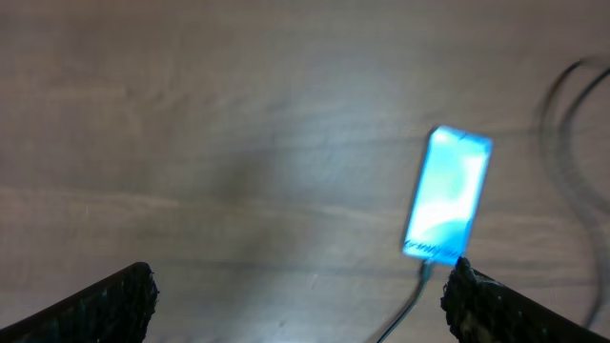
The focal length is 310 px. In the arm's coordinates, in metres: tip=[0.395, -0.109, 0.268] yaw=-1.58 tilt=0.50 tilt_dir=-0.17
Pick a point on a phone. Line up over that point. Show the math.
Phone: pixel (458, 151)
Where the gripper would land: (283, 209)
Offset right in the picture ~ 0.210 m
Offset up in the picture ~ 0.072 m
Picture right, in the arm's axes = (cos(yaw), sin(yaw)) = (cos(-1.58), sin(-1.58)) = (-0.009, -1.000)
Picture up, in the arm's axes = (-sin(yaw), cos(yaw)) = (1.000, -0.009)
Move = offset right * picture right + offset up * picture up = 0.210 * (-0.009, -1.000) + 0.072 * (1.000, -0.009) = (0.070, -0.211) m
Target = tip + move = (0.395, -0.109) + (0.070, -0.211) = (0.465, -0.320) m
Distance to move = sqrt(0.070**2 + (-0.211)**2) = 0.222 m
Lined up before the move (within 0.02 m)? 0.222 >= 0.02, so no
